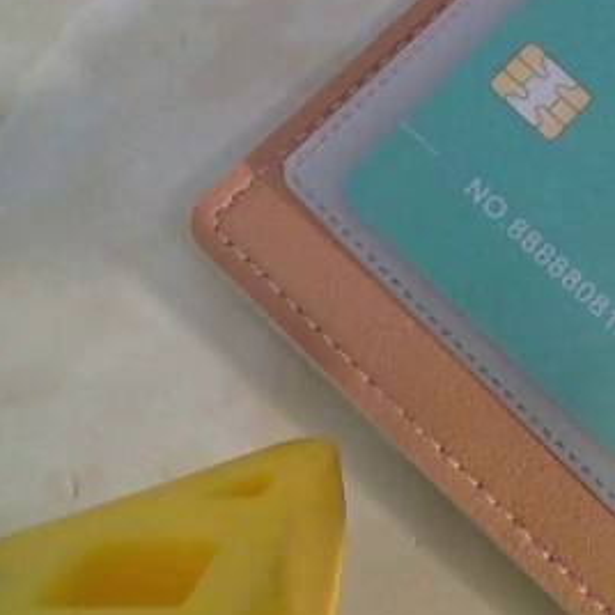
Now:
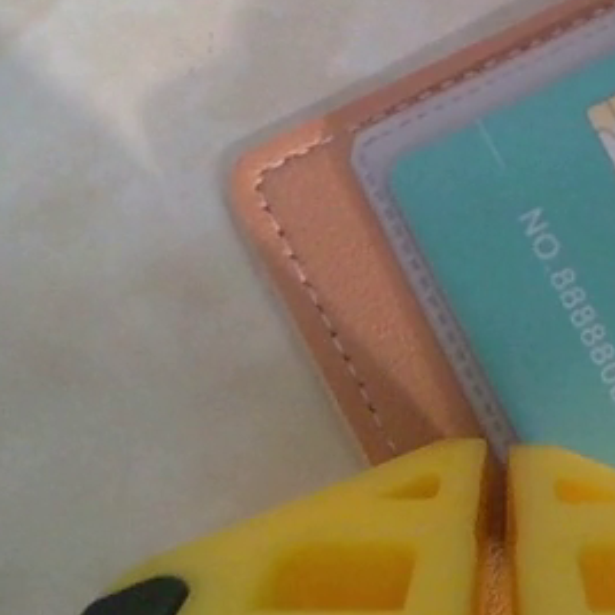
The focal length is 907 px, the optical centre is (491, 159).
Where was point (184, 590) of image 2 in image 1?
on the gripper
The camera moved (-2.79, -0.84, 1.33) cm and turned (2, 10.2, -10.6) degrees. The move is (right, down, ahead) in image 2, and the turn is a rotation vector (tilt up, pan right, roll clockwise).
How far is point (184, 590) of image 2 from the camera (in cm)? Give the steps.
Same point in image 1: it moves with the camera, so can't triangulate
Estimated depth ≈ 6.3 cm
